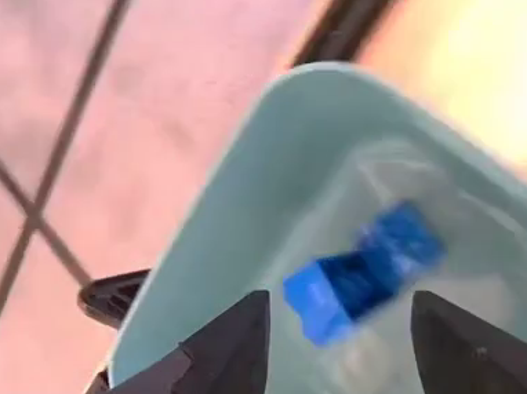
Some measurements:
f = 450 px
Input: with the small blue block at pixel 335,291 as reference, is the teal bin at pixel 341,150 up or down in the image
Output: up
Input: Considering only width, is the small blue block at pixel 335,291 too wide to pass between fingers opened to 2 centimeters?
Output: Yes.
